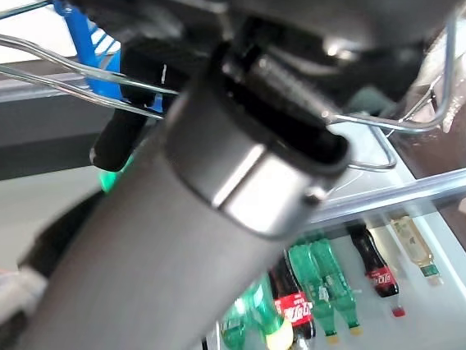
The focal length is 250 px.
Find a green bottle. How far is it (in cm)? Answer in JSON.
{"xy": [340, 292], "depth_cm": 61.9}
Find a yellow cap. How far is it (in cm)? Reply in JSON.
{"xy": [331, 338], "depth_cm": 61.0}
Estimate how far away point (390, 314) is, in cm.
65.6
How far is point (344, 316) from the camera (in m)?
0.615
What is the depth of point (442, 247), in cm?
74.7
